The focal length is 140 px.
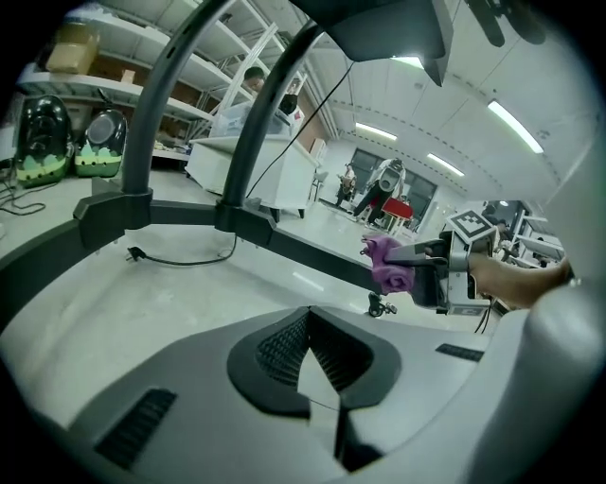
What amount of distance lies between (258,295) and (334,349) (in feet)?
0.744

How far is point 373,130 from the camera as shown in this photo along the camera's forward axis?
129.80 inches

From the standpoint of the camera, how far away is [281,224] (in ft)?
2.481

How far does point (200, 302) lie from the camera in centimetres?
19.6

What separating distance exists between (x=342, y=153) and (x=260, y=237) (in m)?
5.788

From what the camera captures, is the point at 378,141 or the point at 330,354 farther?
the point at 378,141

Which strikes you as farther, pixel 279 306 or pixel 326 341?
pixel 279 306

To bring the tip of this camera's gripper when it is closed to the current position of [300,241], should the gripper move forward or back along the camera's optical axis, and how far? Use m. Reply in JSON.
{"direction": "forward", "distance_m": 0.190}

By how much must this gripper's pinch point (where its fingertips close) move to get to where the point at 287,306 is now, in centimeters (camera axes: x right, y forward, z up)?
(-4.2, 16.1, -8.6)

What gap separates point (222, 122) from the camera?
88.7 centimetres

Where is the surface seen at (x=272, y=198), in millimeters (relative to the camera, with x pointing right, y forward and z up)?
(-157, 677, 193)

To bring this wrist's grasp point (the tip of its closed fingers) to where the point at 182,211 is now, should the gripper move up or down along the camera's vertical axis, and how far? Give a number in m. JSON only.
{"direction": "up", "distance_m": 0.105}

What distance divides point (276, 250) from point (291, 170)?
55.1 centimetres

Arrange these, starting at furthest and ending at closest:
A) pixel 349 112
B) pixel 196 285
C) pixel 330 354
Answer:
pixel 349 112 → pixel 196 285 → pixel 330 354

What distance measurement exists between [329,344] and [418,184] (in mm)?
6416

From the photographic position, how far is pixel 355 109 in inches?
115.12

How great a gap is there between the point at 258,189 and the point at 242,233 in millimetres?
468

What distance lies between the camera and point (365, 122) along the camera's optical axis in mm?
3335

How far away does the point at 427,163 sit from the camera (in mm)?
3676

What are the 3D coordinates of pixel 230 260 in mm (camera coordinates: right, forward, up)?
(-182, 328, -55)

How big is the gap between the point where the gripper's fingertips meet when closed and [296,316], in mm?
21

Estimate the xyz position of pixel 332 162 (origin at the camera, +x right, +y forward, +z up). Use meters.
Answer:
(1.071, 4.965, 2.879)

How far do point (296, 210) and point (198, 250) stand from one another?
1.025 meters

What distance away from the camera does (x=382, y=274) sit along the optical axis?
8.58 inches

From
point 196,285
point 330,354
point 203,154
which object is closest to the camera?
point 330,354

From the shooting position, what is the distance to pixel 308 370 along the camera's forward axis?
165 mm

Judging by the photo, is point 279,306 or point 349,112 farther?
point 349,112
